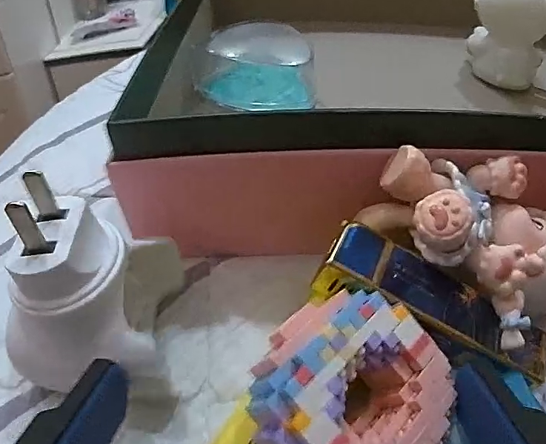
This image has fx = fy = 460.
- distance to the surface at (207, 279) minus distance to the surface at (406, 435) (cm): 7
- point-to-point distance the surface at (92, 317)–the surface at (207, 279) (cm): 6
- Euclidean the surface at (406, 435)–the surface at (260, 350) (cm): 6
- 3D dist the surface at (215, 442) to the surface at (504, 29) (cm): 26
- far object the surface at (504, 29) vs the surface at (215, 442): surface at (504, 29)
- depth at the surface at (92, 317) (cm): 11
- lens-to-surface at (97, 365) distance (cm): 10
